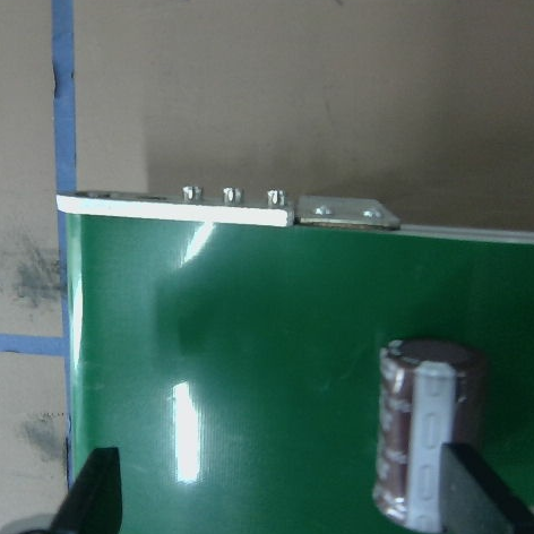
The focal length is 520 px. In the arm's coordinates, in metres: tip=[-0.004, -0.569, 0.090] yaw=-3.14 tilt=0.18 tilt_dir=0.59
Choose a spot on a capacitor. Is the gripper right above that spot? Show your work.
Capacitor: at (431, 378)
Where the gripper would land: (281, 416)
Gap right in the picture ≈ 0.046 m
Gap up in the picture ≈ 0.026 m
Picture right, in the arm's axes = (cos(yaw), sin(yaw)) = (cos(-3.14), sin(-3.14)) = (-1.000, -0.002)
Picture up, in the arm's axes = (-sin(yaw), cos(yaw)) = (0.002, -1.000)
Move = gap right × picture right + gap up × picture up = 0.046 × (-1.000, -0.002) + 0.026 × (0.002, -1.000) = (-0.046, -0.026) m
Goal = tip + move = (-0.004, -0.569) + (-0.046, -0.026) = (-0.050, -0.595) m
Distance to move = √((-0.046)² + (-0.026)²) = 0.053 m
Lined up (within 0.02 m)? 0.053 ≥ 0.02, so no
